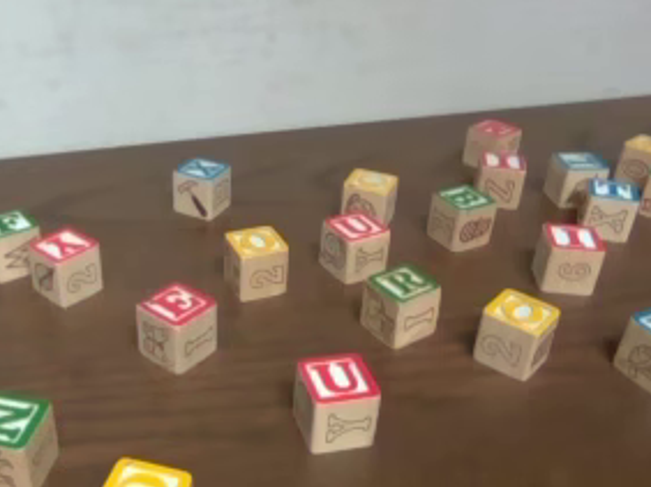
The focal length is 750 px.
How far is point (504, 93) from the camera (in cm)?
69.2
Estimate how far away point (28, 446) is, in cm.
29.9
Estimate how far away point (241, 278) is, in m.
0.42
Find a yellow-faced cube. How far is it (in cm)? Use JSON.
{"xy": [520, 319], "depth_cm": 36.7}
